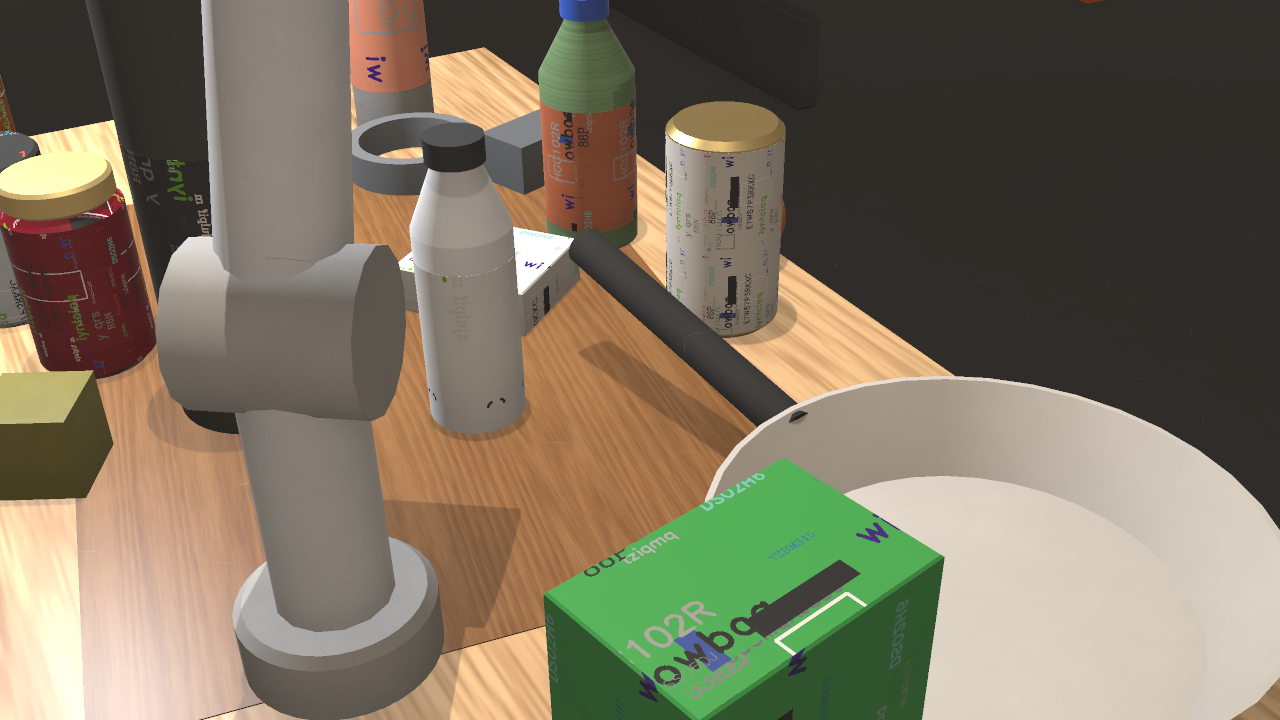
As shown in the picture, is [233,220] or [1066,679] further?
[1066,679]

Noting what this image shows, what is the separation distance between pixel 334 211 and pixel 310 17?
65 millimetres

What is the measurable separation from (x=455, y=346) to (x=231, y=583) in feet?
0.514

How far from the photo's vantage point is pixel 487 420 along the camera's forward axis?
69.8 cm

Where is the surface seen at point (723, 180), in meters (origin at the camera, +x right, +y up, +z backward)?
(0.045, 0.096, -0.721)

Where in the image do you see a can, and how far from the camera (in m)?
(725, 213), 0.731 m

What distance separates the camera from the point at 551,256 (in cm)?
80.5

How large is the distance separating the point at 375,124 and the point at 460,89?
0.472 feet

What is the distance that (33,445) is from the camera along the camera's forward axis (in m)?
0.642

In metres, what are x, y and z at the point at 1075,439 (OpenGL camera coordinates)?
(0.207, -0.038, -0.640)

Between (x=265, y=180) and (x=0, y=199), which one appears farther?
(x=0, y=199)

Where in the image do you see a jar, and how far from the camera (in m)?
[76,263], 0.707 m

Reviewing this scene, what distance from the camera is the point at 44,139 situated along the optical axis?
104.4 cm

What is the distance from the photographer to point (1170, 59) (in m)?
3.203

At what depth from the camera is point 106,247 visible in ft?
2.345

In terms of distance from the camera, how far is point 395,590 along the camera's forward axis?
54.8 cm

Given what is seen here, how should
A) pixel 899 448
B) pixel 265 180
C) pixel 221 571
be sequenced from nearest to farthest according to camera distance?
pixel 265 180 → pixel 221 571 → pixel 899 448

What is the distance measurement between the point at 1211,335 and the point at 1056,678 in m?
1.770

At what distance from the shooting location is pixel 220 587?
0.603 metres
